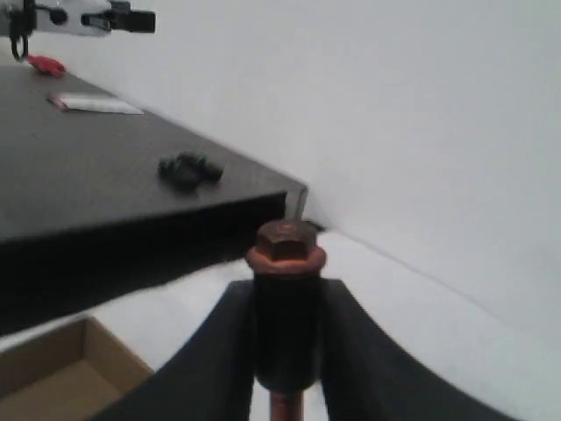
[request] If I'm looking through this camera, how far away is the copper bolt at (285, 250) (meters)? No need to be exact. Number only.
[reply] 0.10
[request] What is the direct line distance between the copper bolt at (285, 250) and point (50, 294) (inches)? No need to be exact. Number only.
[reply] 19
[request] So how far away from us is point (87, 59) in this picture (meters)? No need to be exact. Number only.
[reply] 1.44
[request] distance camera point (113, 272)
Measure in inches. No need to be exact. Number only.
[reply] 22
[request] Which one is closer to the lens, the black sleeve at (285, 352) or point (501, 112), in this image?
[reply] black sleeve at (285, 352)
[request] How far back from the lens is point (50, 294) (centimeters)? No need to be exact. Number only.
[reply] 50
